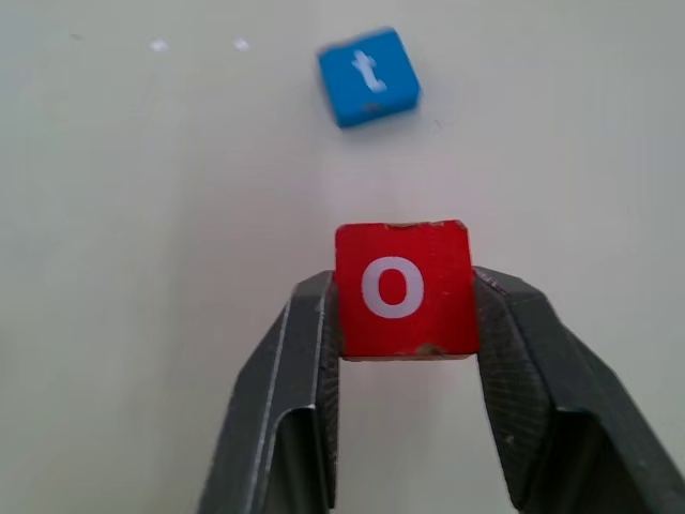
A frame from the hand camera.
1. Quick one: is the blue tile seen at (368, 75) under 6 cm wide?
yes
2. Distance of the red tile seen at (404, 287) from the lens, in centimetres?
Close to 9.5 cm.
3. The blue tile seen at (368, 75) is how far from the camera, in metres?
0.154 m, roughly.
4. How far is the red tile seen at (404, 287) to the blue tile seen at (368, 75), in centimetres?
About 9.5 cm apart.
